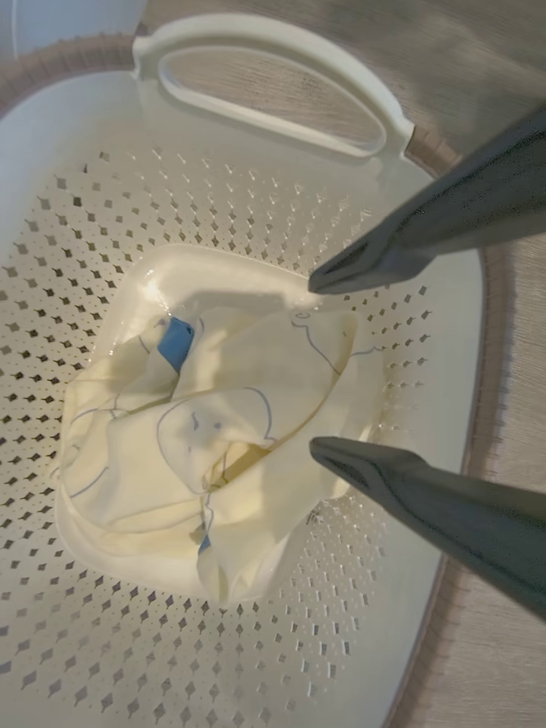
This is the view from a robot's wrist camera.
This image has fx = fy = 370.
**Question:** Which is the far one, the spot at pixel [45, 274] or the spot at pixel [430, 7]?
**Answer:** the spot at pixel [430, 7]

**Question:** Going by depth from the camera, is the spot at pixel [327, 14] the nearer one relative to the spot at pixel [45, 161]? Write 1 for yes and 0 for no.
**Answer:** 0

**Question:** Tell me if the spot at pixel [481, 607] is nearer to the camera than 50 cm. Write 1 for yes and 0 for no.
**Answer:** 1

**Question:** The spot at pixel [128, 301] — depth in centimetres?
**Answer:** approximately 24.7 cm

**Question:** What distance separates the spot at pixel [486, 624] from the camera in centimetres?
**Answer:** approximately 30.6 cm

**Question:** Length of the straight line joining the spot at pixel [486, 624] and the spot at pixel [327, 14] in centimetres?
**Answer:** approximately 57.3 cm

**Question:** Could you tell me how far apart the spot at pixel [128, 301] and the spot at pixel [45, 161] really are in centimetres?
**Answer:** approximately 10.6 cm

